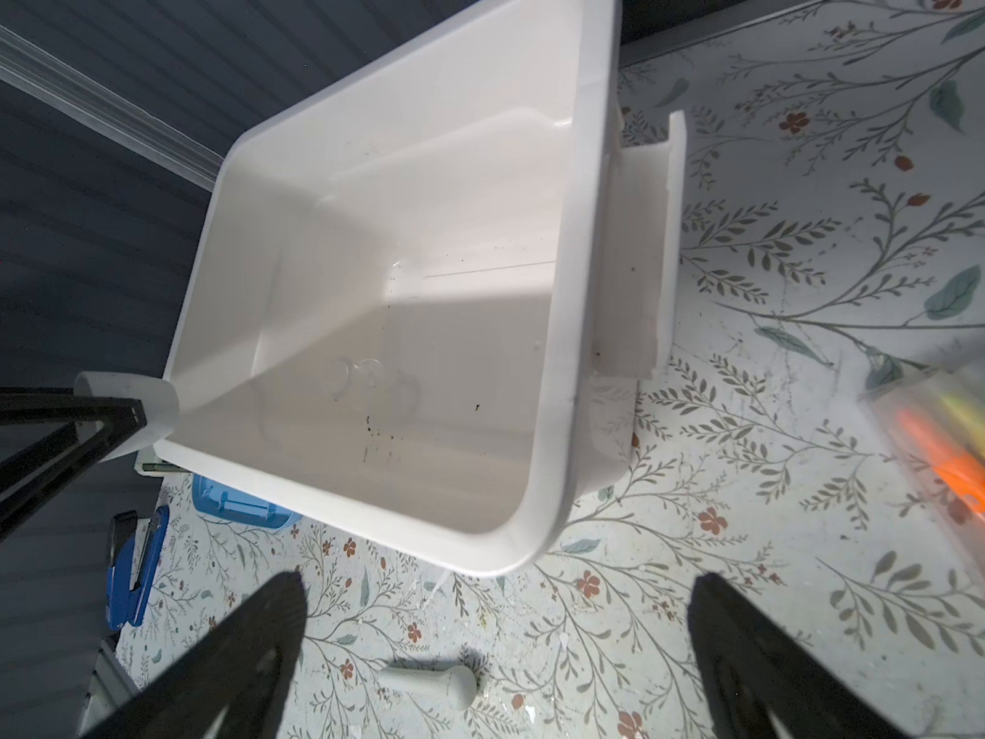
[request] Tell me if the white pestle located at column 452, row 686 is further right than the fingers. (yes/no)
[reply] no
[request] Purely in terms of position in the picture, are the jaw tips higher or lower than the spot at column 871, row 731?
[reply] higher
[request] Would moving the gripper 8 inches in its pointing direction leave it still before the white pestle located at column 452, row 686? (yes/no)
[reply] no
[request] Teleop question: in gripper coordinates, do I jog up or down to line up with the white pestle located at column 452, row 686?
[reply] down
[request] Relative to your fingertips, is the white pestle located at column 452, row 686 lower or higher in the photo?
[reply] lower
